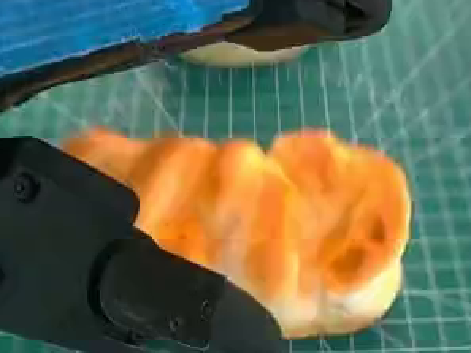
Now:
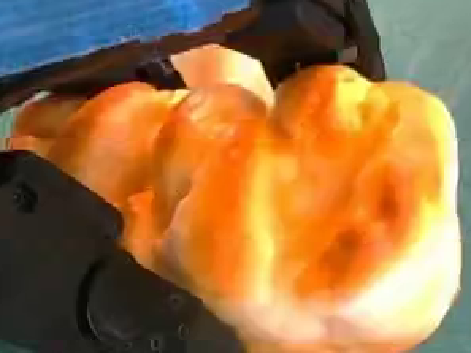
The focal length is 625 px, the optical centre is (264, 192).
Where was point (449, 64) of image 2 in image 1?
[451, 2]
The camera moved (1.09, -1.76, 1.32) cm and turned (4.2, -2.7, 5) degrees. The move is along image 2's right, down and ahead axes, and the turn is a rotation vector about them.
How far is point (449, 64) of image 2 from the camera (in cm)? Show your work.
Match in image 1: (451, 2)
Lens distortion: small
With the camera's turn undone = (451, 2) rotated by (-4.2, 2.7, -5) degrees = (464, 32)
Shift in y = 32 - 64 = -32 px
Pixels from centre = 32 - 192 = -160 px
Depth = (focal length * move down - pixels from centre * move ahead) / shift = (625 * (-1.76) - (-160) * 1.32) / (-32) = (-1100 - (-211.2)) / (-32) = -888.8 / (-32) = 27.8 cm
